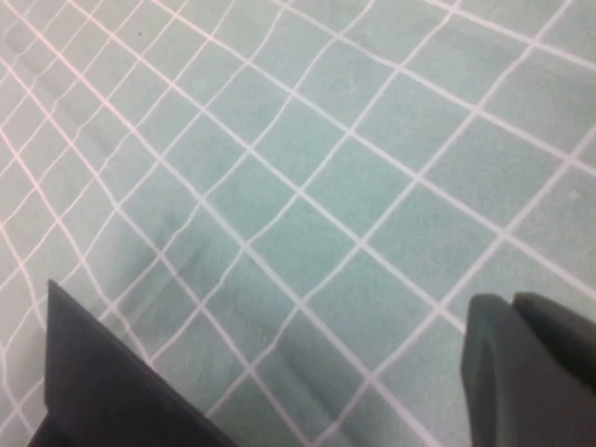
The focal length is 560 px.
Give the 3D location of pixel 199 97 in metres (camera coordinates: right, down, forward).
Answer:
(-0.065, -0.093, 0.381)

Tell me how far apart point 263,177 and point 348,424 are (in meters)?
0.148

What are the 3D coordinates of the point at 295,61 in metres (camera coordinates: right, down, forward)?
(0.000, -0.108, 0.353)

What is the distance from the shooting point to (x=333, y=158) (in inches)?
12.10

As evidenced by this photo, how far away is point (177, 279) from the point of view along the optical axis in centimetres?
32.2

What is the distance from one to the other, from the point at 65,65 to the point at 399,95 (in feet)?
1.021

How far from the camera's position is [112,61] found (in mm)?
447

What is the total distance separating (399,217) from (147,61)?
0.252 meters

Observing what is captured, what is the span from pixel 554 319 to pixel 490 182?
0.559ft

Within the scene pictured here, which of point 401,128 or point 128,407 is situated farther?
point 401,128

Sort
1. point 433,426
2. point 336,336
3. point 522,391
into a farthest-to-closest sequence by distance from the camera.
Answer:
point 336,336 → point 433,426 → point 522,391

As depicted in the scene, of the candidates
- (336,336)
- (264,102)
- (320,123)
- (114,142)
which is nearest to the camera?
(336,336)

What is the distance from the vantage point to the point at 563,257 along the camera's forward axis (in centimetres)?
23.0

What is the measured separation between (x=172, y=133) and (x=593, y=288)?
0.877ft

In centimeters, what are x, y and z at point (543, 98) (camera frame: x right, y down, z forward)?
(11.5, -6.4, 26.4)

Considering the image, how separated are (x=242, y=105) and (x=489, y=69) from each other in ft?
0.493

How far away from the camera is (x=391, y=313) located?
25.4cm

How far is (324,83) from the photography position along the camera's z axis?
33.4 centimetres

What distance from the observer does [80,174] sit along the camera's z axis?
1.322ft

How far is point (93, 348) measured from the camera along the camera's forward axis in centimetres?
23.8

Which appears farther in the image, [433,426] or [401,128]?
[401,128]

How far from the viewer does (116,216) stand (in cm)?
36.6
